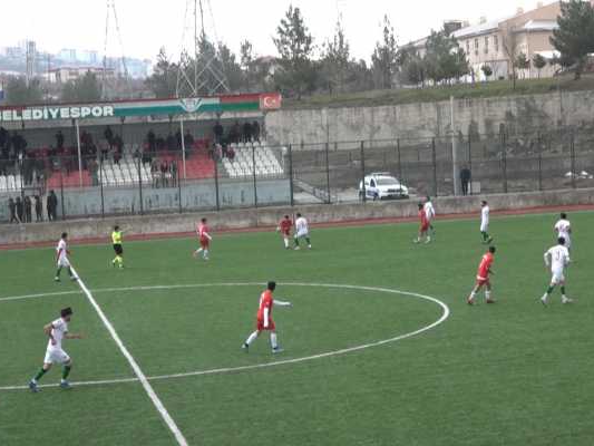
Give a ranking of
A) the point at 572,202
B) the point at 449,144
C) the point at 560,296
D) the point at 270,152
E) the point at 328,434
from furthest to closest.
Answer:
1. the point at 449,144
2. the point at 270,152
3. the point at 572,202
4. the point at 560,296
5. the point at 328,434

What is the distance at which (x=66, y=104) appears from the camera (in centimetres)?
5482

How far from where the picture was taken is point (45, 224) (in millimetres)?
45445

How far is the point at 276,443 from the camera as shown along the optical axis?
13.1 metres

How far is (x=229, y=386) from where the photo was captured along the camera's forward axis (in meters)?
16.5

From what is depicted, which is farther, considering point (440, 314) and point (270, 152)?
point (270, 152)

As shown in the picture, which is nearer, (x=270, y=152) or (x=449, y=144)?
(x=270, y=152)

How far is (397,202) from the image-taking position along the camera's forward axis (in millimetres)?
47906

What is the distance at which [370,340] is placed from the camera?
19676 millimetres

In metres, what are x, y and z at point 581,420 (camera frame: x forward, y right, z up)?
(13.33, 3.91, -2.72)

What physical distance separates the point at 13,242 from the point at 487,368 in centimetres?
3300

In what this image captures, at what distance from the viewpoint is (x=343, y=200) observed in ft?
182

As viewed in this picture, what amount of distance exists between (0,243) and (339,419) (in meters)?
34.2

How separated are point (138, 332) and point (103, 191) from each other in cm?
2973

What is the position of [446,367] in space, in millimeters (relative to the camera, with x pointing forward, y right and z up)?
(16871, 2592, -2506)

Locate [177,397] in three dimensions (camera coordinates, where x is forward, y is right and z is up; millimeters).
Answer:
(15912, -1941, -2839)

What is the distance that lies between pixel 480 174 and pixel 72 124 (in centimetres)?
2566

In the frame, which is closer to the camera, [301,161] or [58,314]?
[58,314]

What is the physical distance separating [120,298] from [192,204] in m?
24.5

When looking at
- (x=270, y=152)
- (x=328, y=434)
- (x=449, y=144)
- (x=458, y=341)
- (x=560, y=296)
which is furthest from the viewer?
(x=449, y=144)

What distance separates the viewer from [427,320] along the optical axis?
70.1ft

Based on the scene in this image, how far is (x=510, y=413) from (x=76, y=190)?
41163 mm

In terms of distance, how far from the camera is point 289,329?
21.4 metres
